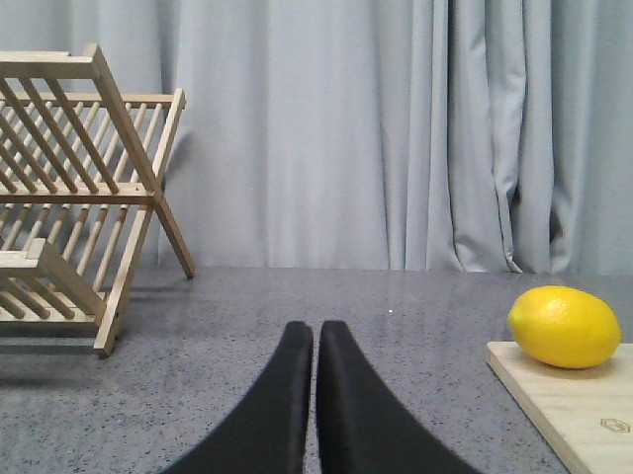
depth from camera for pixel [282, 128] About 78.0 centimeters.
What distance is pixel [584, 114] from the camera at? It's about 73.1 centimeters away.
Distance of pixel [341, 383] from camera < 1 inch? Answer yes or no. No
